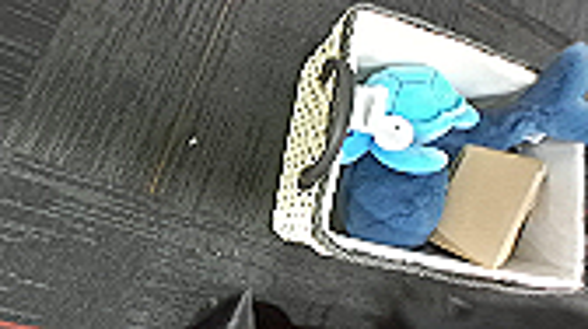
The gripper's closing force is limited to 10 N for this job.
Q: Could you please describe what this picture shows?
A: A woven container with a white lining sits on a dark striped carpet, holding blue plush toys and a brown cardboard box.
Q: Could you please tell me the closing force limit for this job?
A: 10 N
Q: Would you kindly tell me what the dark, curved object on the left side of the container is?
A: A carrying handle
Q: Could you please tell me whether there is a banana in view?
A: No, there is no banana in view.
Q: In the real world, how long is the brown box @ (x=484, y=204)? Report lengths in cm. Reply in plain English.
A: I'd say 13.5 cm.
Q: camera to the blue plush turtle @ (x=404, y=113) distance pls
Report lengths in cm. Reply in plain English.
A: 39.9 cm.
